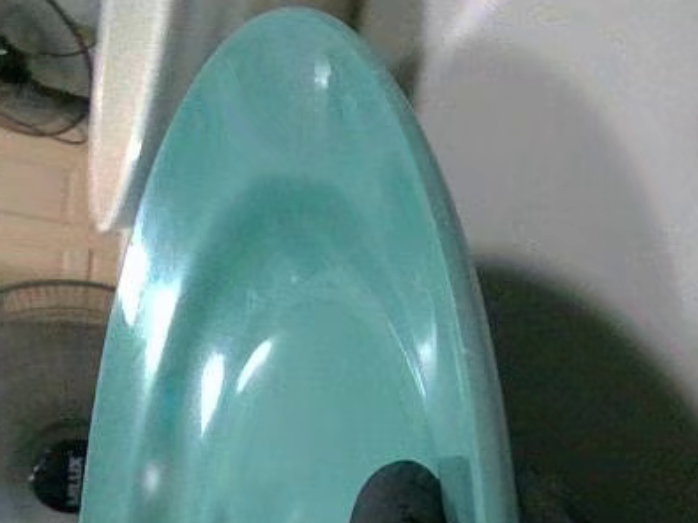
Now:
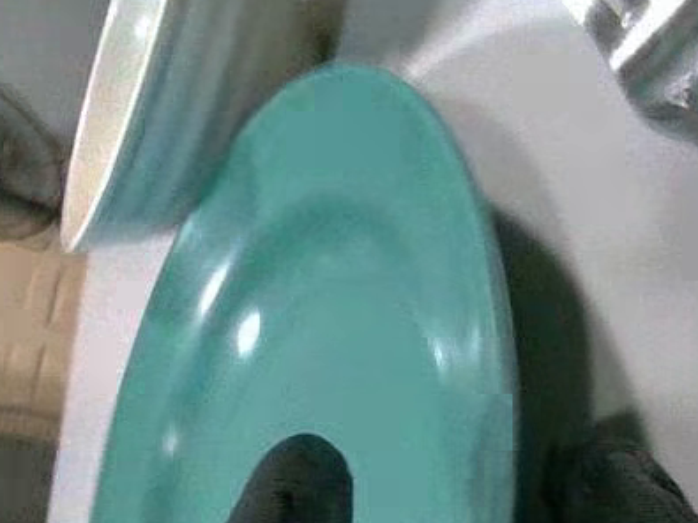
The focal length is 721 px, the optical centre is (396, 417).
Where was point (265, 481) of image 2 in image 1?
on the gripper
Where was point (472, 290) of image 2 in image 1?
moved
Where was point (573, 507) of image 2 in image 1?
on the gripper
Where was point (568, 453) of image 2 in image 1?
on the gripper
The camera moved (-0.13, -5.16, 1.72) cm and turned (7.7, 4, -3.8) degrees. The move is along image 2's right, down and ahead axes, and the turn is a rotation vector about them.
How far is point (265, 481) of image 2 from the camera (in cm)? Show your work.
In image 1: it moves with the camera, so can't triangulate
Estimated depth ≈ 8.7 cm
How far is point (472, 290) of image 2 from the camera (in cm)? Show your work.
In image 1: it moved, so can't triangulate
Estimated depth ≈ 9.9 cm
